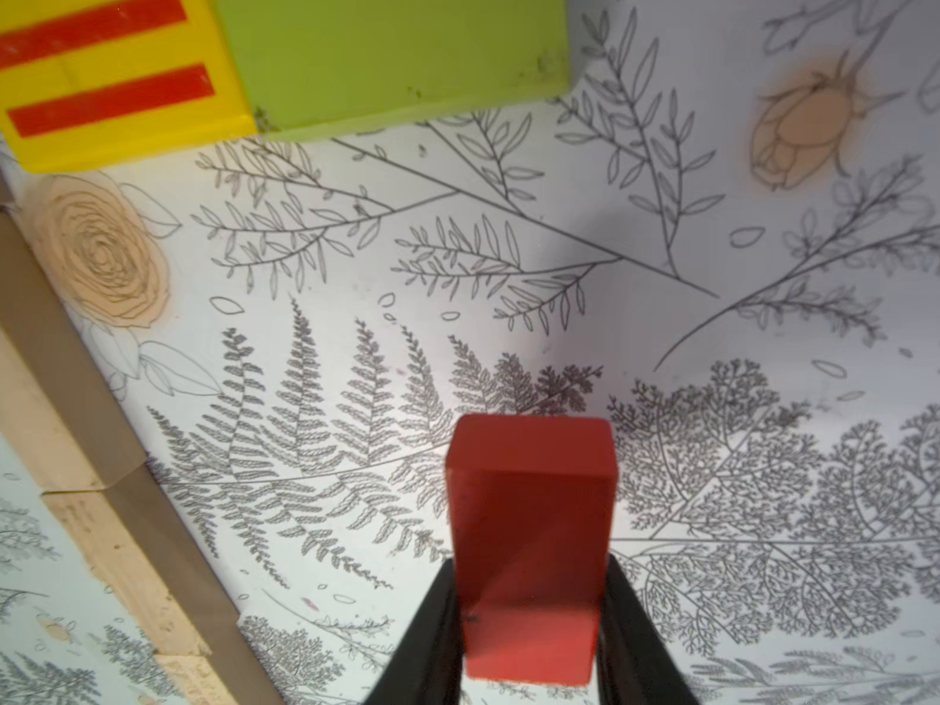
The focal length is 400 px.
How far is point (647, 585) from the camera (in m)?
0.136
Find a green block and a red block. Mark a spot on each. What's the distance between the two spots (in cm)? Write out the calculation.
Green block: pixel (349, 61), depth ≈ 7.4 cm
Red block: pixel (531, 470), depth ≈ 6.8 cm
Gap across the image ≈ 7.7 cm
Depth gap = 7.4 - 6.8 = 0.6 cm
Total distance = sqrt(gap across the image^2 + depth gap^2) = sqrt(7.7^2 + 0.6^2) = 7.7 cm
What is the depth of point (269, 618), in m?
0.166
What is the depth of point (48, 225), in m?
0.109
